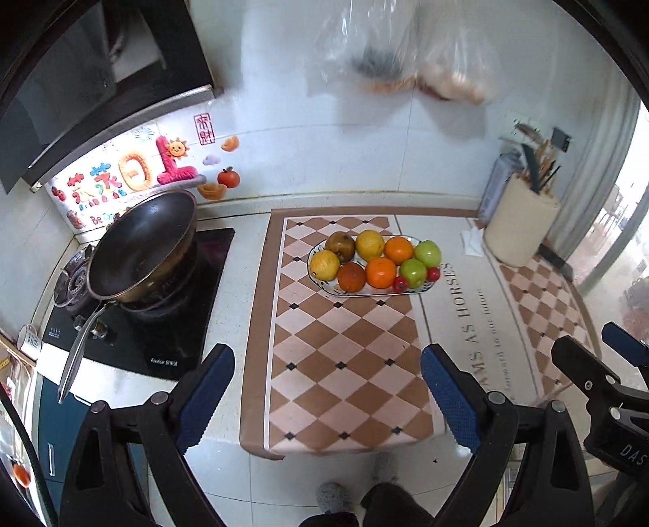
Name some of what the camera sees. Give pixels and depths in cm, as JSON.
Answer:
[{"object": "oval patterned plate", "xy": [428, 286], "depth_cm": 46.4}, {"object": "brown pear", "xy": [340, 246], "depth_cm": 47.8}, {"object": "wok", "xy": [141, 247], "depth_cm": 49.2}, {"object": "black stove", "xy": [133, 336], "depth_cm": 41.8}, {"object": "dark red fruit", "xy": [351, 277], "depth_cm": 44.5}]

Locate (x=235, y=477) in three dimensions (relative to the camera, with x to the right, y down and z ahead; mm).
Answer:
(-415, 919, 800)

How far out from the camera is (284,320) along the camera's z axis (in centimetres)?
45.4

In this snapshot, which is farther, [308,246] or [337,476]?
[337,476]

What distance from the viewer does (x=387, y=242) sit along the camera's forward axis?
0.507 m

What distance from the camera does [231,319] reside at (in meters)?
0.457

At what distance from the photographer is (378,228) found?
0.605 meters

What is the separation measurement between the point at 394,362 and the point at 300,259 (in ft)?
0.962

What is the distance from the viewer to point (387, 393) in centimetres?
36.5

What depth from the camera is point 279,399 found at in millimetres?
363

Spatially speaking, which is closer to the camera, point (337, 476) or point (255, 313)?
point (255, 313)

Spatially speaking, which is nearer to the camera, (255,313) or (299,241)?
(255,313)

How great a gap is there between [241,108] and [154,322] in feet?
1.655

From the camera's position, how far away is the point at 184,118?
1.377 feet

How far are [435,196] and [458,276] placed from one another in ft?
0.848

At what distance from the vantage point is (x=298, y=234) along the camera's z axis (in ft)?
1.953

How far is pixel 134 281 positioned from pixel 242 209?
0.346 meters

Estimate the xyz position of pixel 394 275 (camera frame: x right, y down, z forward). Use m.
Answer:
(0.129, 0.000, 0.459)
